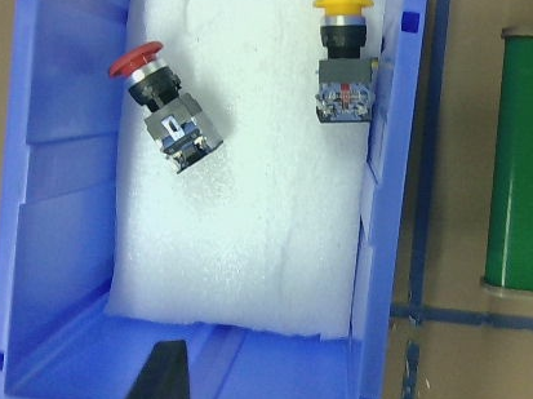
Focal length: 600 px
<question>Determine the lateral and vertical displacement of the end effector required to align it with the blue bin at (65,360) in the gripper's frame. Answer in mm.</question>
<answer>left 163 mm, then down 95 mm</answer>
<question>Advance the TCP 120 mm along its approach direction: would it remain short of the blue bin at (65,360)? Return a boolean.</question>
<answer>true</answer>
